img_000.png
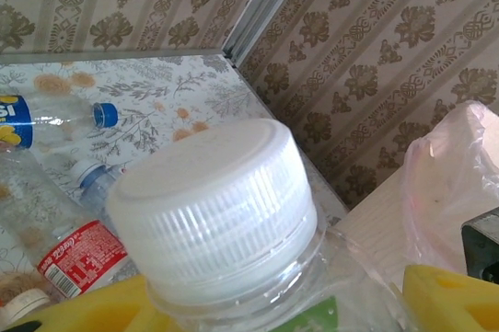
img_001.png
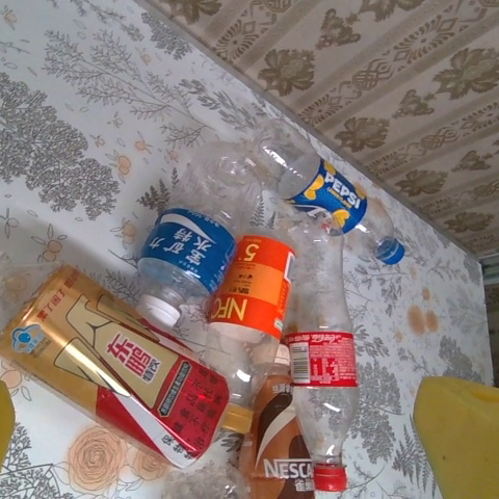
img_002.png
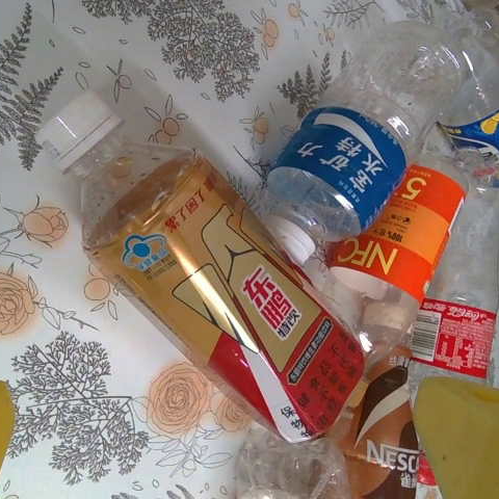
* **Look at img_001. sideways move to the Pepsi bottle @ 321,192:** Right: 11.2 cm.
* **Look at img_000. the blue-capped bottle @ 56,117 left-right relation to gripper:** Left.
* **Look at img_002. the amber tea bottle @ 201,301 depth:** 15.6 cm.
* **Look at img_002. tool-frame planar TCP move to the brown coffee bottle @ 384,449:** Right: 10.4 cm, then down: 13.9 cm.
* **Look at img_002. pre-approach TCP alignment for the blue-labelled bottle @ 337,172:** Right: 6.3 cm, then up: 1.9 cm.
